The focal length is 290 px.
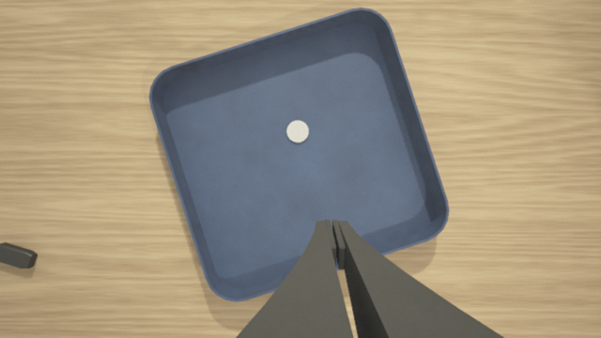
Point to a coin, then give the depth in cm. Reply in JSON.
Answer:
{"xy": [298, 130], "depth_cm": 30.2}

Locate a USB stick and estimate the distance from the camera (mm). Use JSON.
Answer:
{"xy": [17, 255], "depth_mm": 295}

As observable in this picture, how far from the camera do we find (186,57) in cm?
30.7

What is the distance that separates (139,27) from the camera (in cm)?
30.7

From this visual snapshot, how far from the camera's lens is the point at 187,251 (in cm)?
30.5

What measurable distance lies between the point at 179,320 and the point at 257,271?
0.096 m

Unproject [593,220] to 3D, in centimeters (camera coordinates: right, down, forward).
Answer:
(30.7, 5.4, 30.9)

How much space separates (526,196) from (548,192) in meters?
0.024

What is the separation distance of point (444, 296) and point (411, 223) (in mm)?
84

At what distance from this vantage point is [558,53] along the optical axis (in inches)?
12.20

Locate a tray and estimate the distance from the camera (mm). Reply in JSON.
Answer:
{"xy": [283, 180], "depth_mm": 304}

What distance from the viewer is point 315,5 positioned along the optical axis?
0.309 meters

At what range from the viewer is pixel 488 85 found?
30.9 cm

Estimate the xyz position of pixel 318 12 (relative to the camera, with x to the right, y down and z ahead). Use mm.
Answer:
(19, -164, 309)

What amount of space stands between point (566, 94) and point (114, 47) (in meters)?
0.478

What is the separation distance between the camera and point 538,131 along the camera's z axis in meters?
0.309

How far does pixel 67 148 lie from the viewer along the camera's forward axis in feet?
1.002
